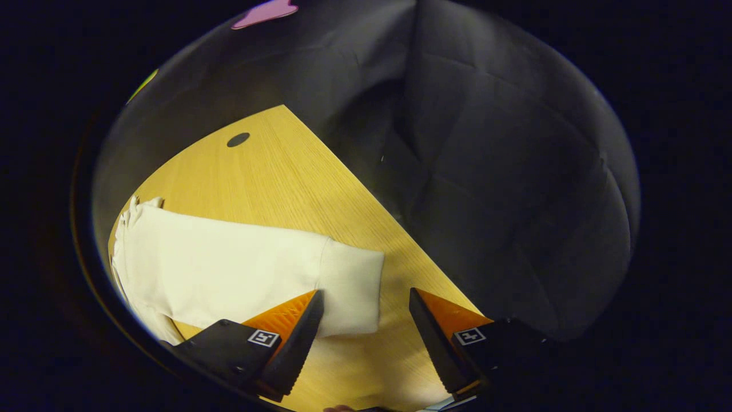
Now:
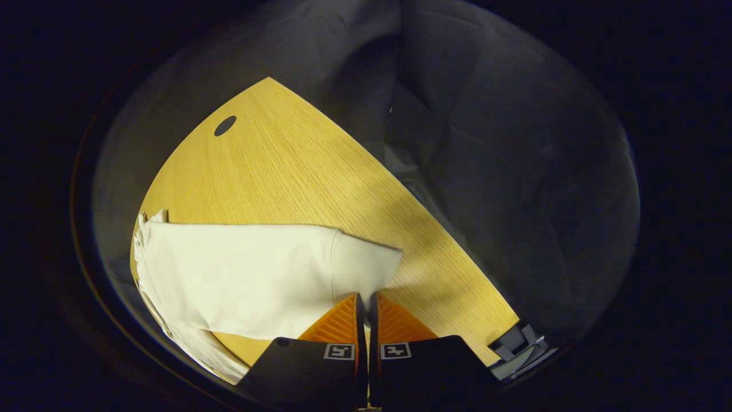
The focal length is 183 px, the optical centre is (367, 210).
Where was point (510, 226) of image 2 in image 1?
[487, 267]
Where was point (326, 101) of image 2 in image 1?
[327, 141]
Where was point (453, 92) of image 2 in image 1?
[440, 142]
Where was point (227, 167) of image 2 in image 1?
[234, 175]
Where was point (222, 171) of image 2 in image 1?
[228, 176]
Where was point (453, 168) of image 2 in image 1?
[434, 214]
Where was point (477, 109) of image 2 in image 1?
[459, 157]
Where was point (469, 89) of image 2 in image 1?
[454, 139]
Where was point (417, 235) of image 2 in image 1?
[394, 249]
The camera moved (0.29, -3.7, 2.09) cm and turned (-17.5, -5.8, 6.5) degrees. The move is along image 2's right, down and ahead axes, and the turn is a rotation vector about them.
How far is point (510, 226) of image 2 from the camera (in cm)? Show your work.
Same point in image 1: (487, 267)
Lens distortion: too large to triangulate
Depth by eye ≈ 41.0 cm
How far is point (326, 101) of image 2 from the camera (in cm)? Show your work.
Same point in image 1: (327, 141)
Lens distortion: too large to triangulate
Depth by eye ≈ 45.8 cm
